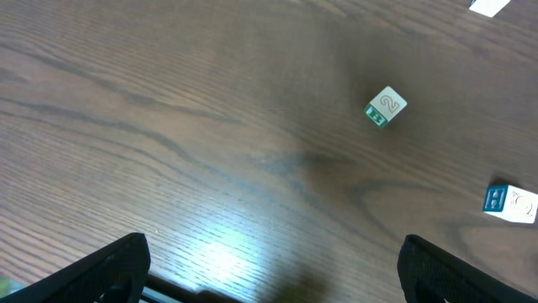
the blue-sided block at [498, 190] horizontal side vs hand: Right.
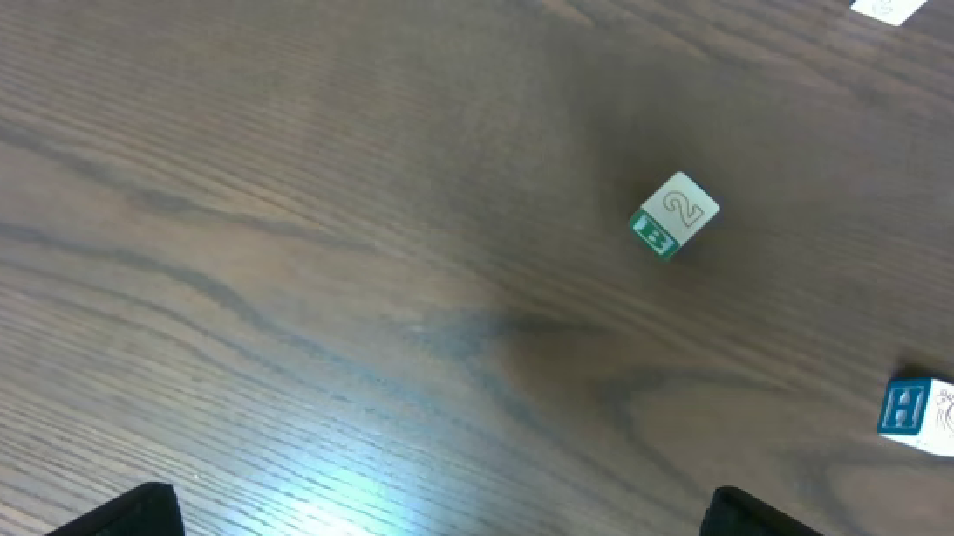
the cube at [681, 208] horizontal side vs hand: Right.
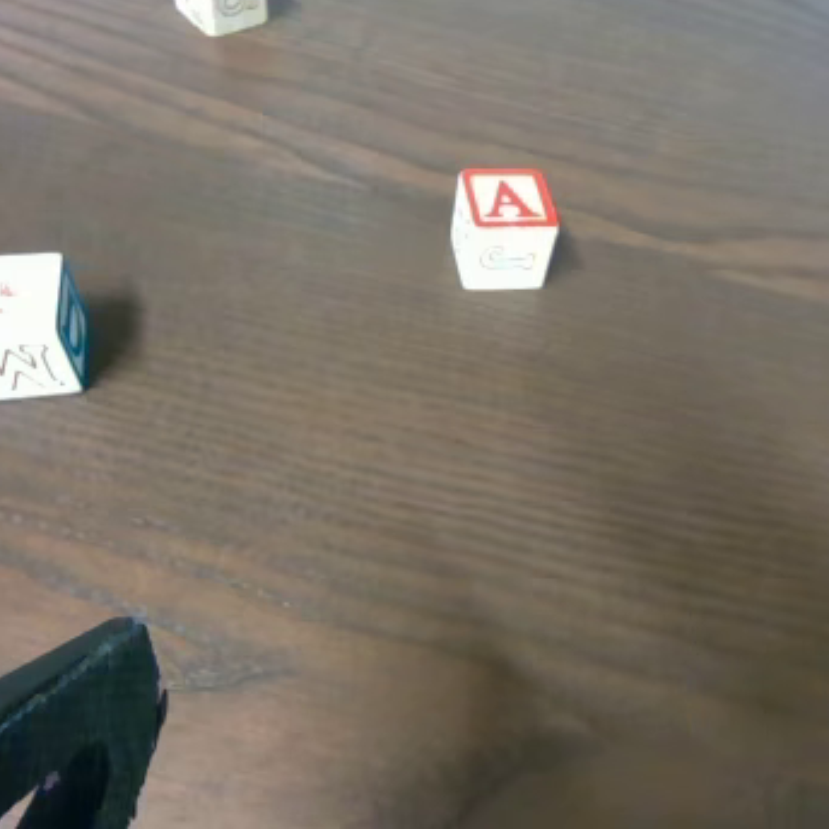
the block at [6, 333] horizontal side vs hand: Left.
